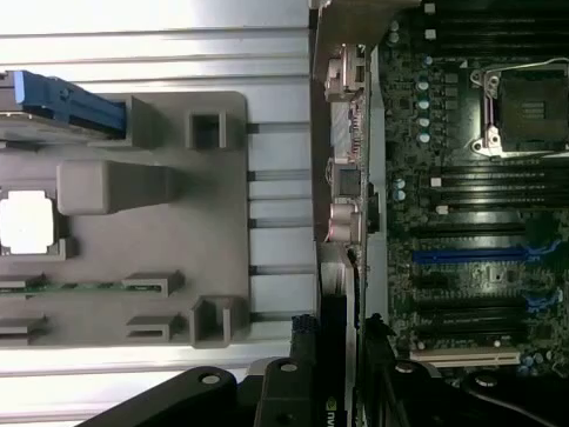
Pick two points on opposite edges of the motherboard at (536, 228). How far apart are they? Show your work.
Actual span ~ 30.2 cm
Endpoints: (536, 0), (536, 374)
Apparent span = 374 - 0 = 374 px
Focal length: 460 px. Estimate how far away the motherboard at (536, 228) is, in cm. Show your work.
Distance = focal length * actual span / apparent span = 460 * 30.2 / 374 = 37.1 cm
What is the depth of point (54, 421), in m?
0.388
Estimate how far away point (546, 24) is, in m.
0.369
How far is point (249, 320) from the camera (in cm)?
39.0
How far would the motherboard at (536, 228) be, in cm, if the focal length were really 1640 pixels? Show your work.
Distance = focal length * actual span / apparent span = 1640 * 30.2 / 374 = 132.4 cm
